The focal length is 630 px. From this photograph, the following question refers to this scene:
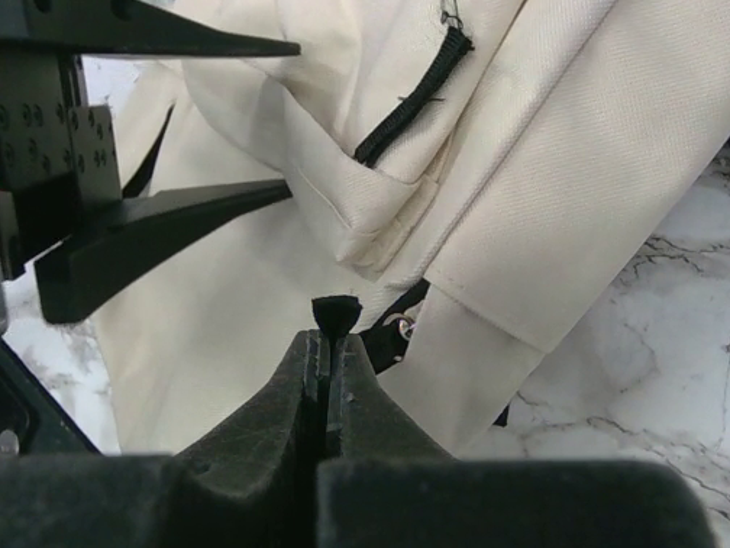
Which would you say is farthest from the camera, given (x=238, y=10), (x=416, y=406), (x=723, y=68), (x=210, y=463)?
(x=238, y=10)

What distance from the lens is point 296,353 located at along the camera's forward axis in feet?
0.406

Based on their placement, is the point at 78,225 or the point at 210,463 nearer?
the point at 210,463

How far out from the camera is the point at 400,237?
0.217 meters

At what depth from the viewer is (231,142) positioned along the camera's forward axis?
30.5cm

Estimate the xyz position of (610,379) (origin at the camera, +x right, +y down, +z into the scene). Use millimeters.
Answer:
(103, 44, 266)

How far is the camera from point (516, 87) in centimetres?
18.5

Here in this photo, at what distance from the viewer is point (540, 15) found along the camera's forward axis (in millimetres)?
178

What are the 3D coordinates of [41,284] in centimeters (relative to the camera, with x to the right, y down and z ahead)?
(-9.4, 0.3, 18.1)

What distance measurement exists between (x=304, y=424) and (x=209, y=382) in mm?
221

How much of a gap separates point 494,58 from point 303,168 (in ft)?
0.278

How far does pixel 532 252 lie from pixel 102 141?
0.164 metres

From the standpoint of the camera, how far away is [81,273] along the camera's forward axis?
0.185 meters

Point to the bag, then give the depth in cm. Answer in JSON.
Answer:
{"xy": [609, 87], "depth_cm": 18.1}

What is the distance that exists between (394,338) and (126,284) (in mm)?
91

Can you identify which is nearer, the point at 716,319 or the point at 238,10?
the point at 716,319

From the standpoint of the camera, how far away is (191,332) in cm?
32.0

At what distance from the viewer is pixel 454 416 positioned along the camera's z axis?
0.217m
